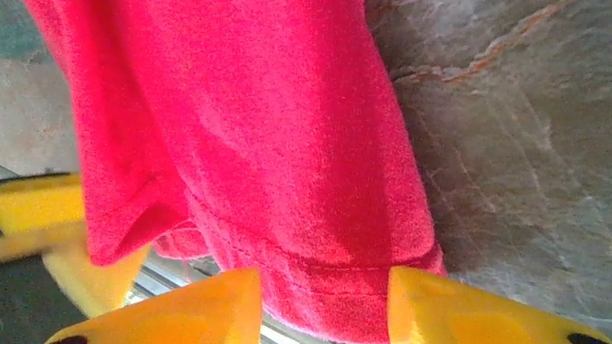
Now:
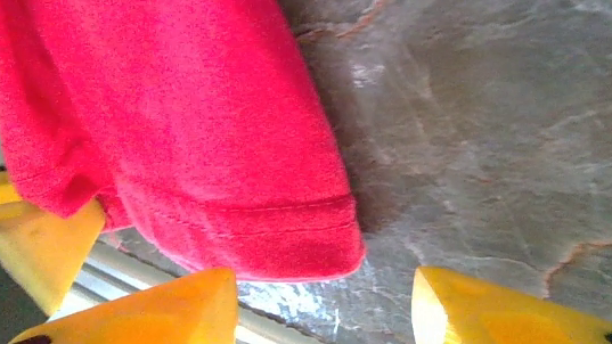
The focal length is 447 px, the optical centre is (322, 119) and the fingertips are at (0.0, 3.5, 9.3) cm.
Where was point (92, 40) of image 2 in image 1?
[184, 76]
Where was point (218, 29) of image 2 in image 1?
[313, 70]
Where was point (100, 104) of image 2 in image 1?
[188, 138]
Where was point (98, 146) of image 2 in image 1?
[182, 177]
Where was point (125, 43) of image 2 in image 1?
[218, 84]
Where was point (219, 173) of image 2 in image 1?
[306, 225]
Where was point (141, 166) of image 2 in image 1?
[229, 205]
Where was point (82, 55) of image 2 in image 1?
[173, 89]
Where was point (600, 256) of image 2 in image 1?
out of view
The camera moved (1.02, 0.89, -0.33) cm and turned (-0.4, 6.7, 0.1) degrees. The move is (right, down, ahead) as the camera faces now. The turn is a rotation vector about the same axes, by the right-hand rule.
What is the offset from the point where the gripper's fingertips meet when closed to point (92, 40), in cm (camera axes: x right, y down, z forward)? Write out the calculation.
In image 1: (184, 76)
Lens distortion: small
Without the rotation = (184, 76) rotated by (0.4, -6.7, -0.1) degrees = (124, 71)
Shift in x = 124 - 92 = 32 px
Pixels from centre = 124 - 322 = -198 px
Depth = (focal length * move right - pixels from centre * move ahead) / shift = (447 * 1.02 - (-198) * (-0.33)) / 32 = (455.94 - 65.34) / 32 = 390.6 / 32 = 12.2 cm
Right of the camera = (x - centre x) * depth / focal length = (92 - 322) * 12.2 / 447 = -6.3 cm
Down from the camera = (y - centre y) * depth / focal length = (40 - 119) * 12.2 / 447 = -2.2 cm
Offset = (right, down, depth) - fingertips = (-6.3, -2.2, 12.2) - (0.0, 3.5, 9.3) = (-6.3, -5.7, 2.9) cm
Between the fingers? no
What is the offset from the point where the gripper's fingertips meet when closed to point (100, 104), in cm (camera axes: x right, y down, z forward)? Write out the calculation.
In image 1: (188, 138)
Lens distortion: small
Without the rotation = (188, 138) rotated by (0.4, -6.7, -0.1) degrees = (129, 136)
Shift in y = 136 - 104 = 32 px
Pixels from centre = 136 - 119 = 17 px
Depth = (focal length * move down - pixels from centre * move ahead) / shift = (447 * 0.89 - 17 * (-0.33)) / 32 = (397.83 - (-5.61)) / 32 = 403.44 / 32 = 12.6 cm
Right of the camera = (x - centre x) * depth / focal length = (100 - 322) * 12.6 / 447 = -6.3 cm
Down from the camera = (y - centre y) * depth / focal length = (104 - 119) * 12.6 / 447 = -0.4 cm
Offset = (right, down, depth) - fingertips = (-6.3, -0.4, 12.6) - (0.0, 3.5, 9.3) = (-6.3, -3.9, 3.3) cm
Between the fingers? no
